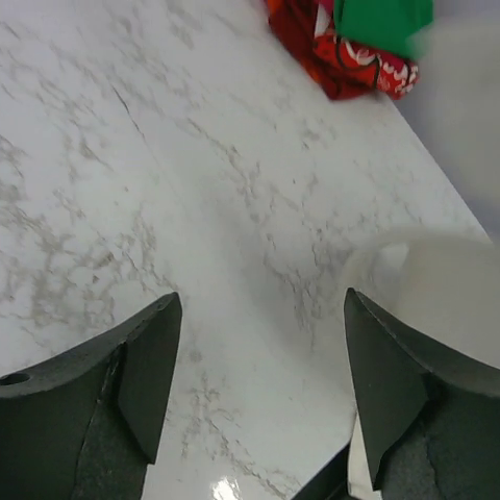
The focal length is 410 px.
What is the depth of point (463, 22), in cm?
71.0
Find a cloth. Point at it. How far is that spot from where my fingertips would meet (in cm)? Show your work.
Where the fingertips would meet: pixel (260, 303), depth ≈ 14.9 cm
Cloth: pixel (348, 70), depth ≈ 66.4 cm
Forward = object depth - fingertip depth = 66.4 - 14.9 = 51.5 cm
Right of the fingertips ≈ 13.7 cm
Down from the fingertips ≈ -31.6 cm
Total distance = √(forward² + right² + down²) = √(51.5² + 13.7² + (-31.6)²) = 62.0 cm
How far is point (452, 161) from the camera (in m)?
0.81
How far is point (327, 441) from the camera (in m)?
0.44
